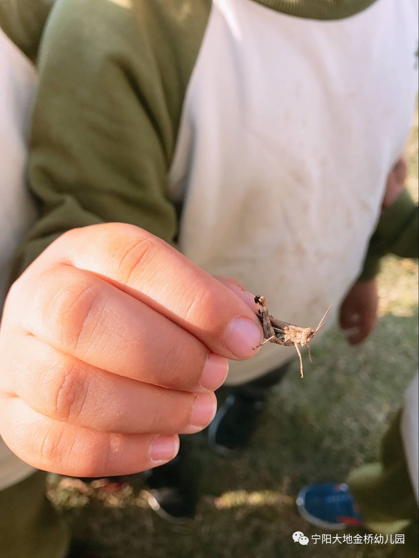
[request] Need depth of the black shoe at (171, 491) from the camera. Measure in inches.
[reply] 40.7
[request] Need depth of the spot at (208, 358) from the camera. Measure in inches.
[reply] 19.7
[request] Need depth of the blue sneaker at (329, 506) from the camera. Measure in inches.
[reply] 40.0
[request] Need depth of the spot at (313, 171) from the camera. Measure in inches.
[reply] 28.5
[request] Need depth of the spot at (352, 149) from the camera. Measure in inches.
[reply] 29.2
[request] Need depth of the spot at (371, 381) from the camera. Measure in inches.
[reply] 47.5
